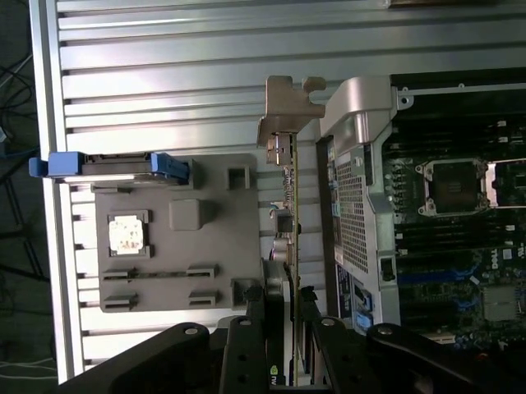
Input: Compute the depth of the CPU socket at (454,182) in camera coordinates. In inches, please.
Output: approximately 16.7 inches
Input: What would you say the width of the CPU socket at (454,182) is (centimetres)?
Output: approximately 8.2 centimetres
